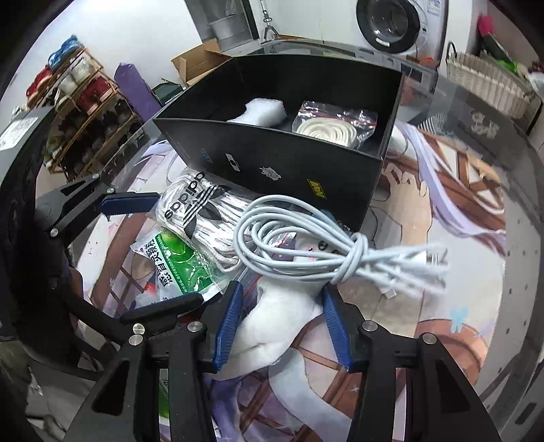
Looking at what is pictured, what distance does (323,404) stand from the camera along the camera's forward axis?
9.7 cm

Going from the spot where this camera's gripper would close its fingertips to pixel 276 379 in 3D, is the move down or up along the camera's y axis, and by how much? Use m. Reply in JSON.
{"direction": "down", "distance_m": 0.054}

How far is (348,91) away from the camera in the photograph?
145mm

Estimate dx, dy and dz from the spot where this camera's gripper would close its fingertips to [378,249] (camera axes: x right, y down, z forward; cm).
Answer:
(6.3, -2.7, 0.1)

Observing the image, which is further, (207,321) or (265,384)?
(265,384)

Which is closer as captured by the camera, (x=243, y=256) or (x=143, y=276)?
(x=243, y=256)

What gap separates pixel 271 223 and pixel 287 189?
32 mm

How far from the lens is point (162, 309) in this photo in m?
0.093

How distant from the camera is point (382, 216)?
0.139 m

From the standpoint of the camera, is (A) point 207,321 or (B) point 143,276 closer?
(A) point 207,321

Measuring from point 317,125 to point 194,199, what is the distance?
0.379 ft

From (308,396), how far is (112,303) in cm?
19.7

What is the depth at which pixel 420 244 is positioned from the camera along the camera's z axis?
0.411 ft

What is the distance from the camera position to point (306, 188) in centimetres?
11.8

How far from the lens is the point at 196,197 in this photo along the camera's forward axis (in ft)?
0.446

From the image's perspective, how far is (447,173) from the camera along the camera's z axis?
0.465 ft

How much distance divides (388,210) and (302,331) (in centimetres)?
10.4

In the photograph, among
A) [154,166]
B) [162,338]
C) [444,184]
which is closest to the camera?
[162,338]

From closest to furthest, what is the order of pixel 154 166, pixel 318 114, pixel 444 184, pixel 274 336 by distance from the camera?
pixel 274 336
pixel 444 184
pixel 318 114
pixel 154 166

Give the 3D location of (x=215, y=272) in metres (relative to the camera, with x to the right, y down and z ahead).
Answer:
(-0.041, 0.023, 0.122)

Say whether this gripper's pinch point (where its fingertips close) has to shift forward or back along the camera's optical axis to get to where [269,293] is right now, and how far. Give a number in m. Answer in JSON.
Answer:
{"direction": "back", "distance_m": 0.024}

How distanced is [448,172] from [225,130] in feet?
0.622

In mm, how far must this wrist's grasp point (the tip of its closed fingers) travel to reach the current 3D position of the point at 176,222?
86

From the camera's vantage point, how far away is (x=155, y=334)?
0.086 m

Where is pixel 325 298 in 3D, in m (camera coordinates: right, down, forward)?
(0.023, 0.034, 0.106)

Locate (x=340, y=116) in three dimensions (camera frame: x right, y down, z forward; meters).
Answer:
(0.052, -0.108, 0.162)

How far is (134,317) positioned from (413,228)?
18.5 cm
